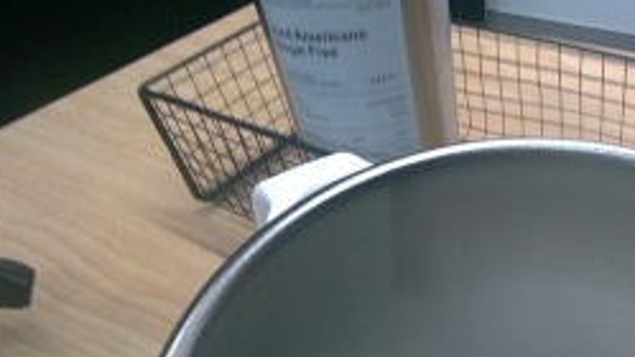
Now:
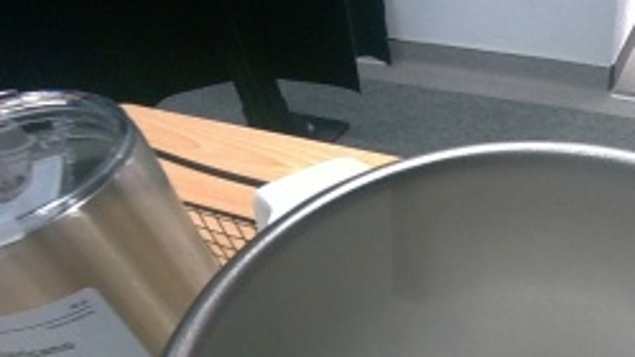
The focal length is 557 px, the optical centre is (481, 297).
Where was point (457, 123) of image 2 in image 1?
hidden
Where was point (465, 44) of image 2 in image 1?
[561, 19]
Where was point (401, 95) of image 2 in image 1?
hidden
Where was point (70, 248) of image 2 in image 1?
out of view
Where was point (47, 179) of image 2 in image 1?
out of view
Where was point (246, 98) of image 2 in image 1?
hidden
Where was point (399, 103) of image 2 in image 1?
hidden
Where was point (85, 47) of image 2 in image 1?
out of view
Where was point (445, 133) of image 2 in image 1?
hidden
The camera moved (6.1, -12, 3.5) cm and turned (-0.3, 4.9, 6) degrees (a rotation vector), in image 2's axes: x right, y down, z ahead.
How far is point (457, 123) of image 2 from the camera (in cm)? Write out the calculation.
In image 1: hidden, so can't triangulate
Depth by eye: about 162.5 cm
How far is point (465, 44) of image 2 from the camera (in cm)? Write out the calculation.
In image 1: (561, 19)
Lens distortion: small
Without the rotation = (561, 19) rotated by (0.3, -4.9, -6) degrees = (484, 13)
Shift in y = 13 - 44 = -31 px
Pixels from centre = 13 - 297 = -284 px
Depth = (focal length * move down - pixels from centre * move ahead) / shift = (557 * (-12) - (-284) * 3.5) / (-31) = (-6684 - (-994)) / (-31) = -5690 / (-31) = 183.5 cm
